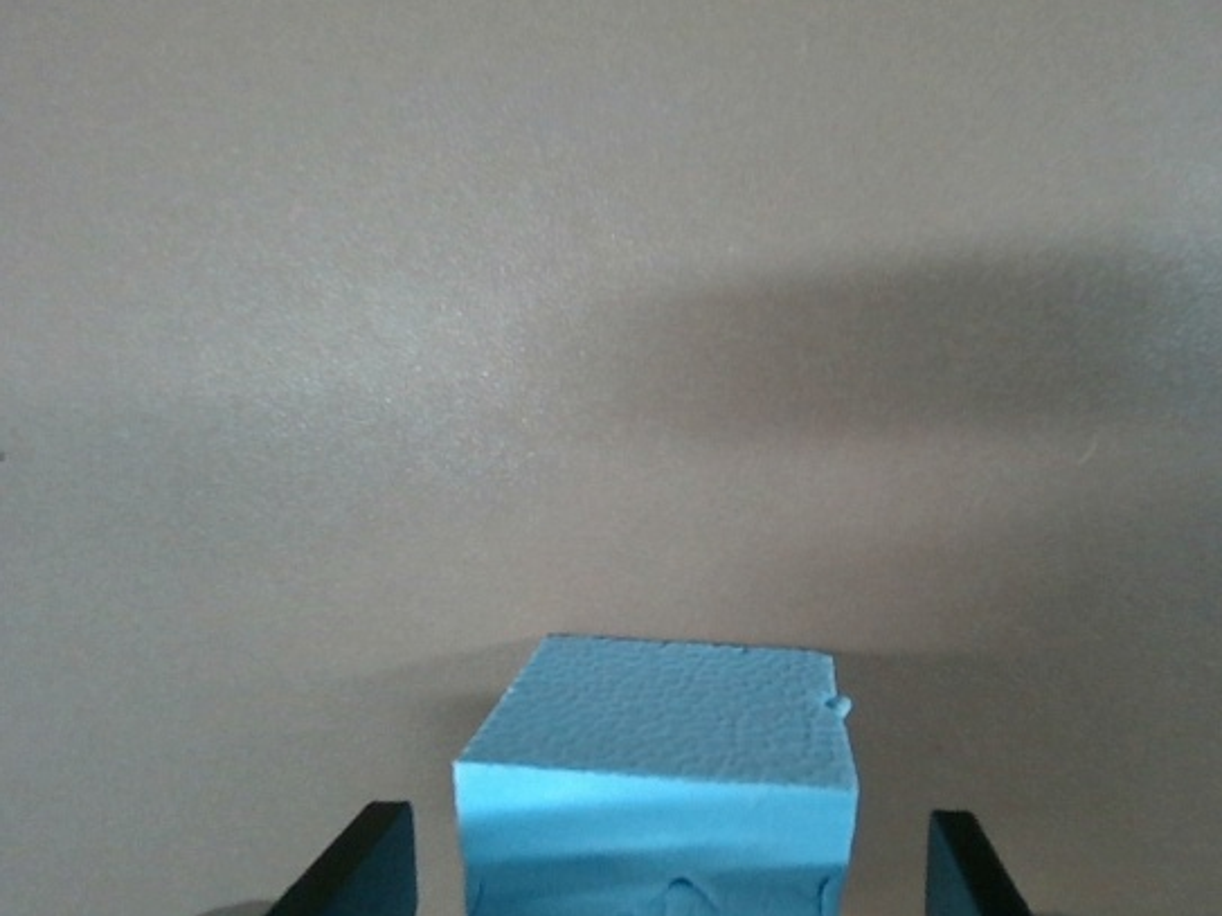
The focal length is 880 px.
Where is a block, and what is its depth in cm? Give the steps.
Position in the image: (658, 791)
Opposite edges: (462, 849), (849, 849)
Size in the image = 849 - 462 = 387 px
Physical size ≈ 5.3 cm
Depth = focal length * physical size / size in the image = 880 * 5.3 / 387 = 12.1 cm
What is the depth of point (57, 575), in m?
0.177
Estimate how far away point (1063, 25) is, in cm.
15.1
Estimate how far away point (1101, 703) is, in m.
0.175
